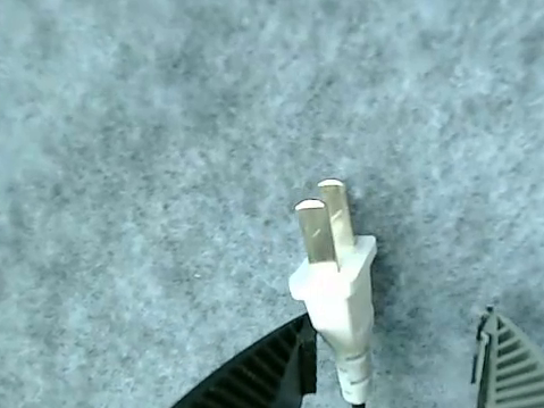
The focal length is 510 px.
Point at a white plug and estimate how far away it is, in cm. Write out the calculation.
Pixel: (333, 282)
Endpoints: (290, 290), (370, 292)
Size in pixels = √((370 - 290)² + (292 - 290)²) = 80 px
True size ≈ 1.8 cm
Distance = focal length · true size / size in pixels = 510 · 1.8 / 80 = 11.5 cm
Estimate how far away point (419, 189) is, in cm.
11.7
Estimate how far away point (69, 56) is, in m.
0.111
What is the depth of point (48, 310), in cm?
13.8
